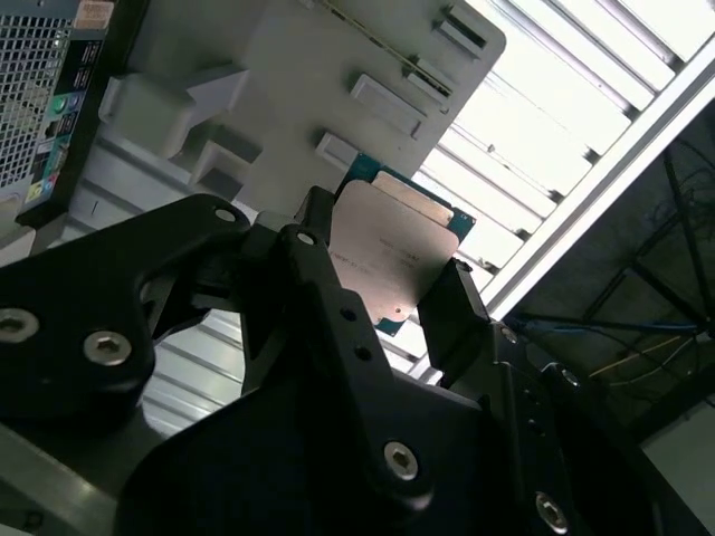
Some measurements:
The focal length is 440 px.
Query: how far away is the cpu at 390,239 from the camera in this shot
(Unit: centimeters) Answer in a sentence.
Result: Along the camera's viewing axis, the cpu at 390,239 is 14.2 centimetres out.
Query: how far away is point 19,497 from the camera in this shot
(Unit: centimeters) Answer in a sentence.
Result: Along the camera's viewing axis, point 19,497 is 5.1 centimetres out.
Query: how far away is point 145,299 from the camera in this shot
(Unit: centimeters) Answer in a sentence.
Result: Along the camera's viewing axis, point 145,299 is 8.1 centimetres out.
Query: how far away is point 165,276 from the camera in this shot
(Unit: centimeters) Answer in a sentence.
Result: Along the camera's viewing axis, point 165,276 is 8.5 centimetres out.
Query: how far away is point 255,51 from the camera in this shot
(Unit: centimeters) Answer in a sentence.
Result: Along the camera's viewing axis, point 255,51 is 30.3 centimetres out.
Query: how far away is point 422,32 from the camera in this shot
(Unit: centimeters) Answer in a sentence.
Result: Along the camera's viewing axis, point 422,32 is 29.7 centimetres out.
